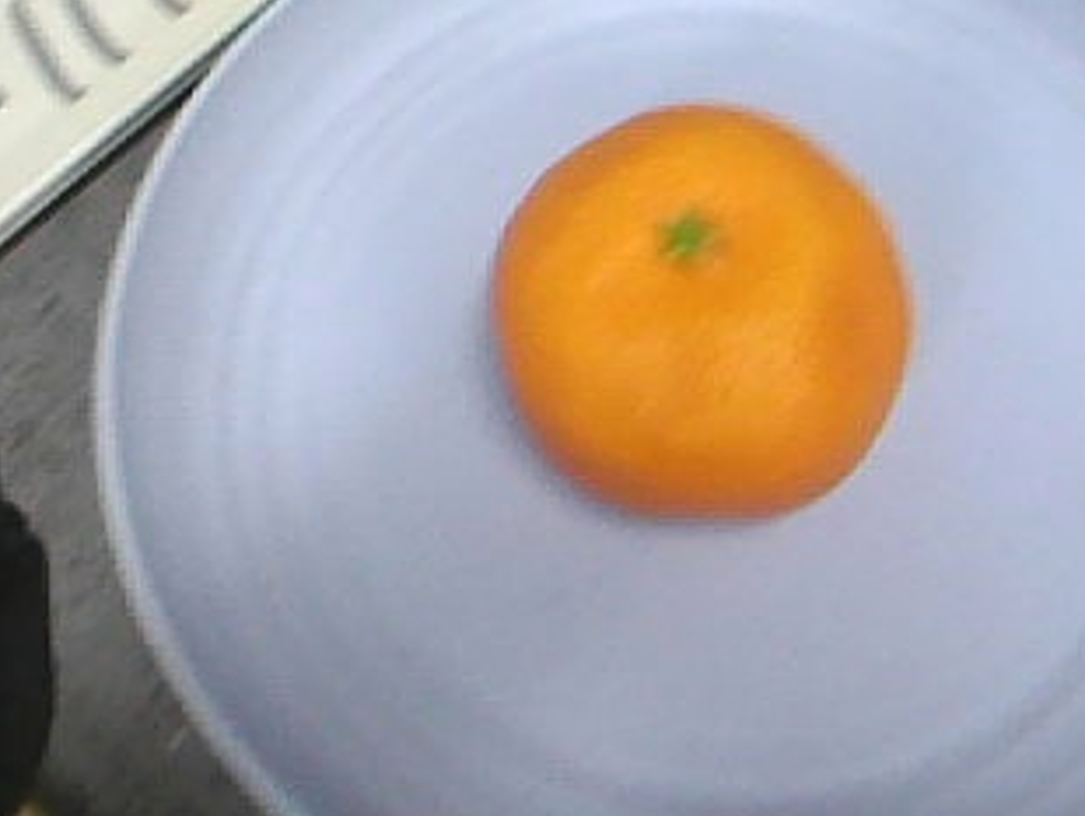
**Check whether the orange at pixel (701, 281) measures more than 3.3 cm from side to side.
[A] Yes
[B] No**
A

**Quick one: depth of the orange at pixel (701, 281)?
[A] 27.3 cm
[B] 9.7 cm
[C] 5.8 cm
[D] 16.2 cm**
A

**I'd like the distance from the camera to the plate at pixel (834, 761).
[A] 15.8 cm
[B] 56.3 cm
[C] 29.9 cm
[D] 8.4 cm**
C

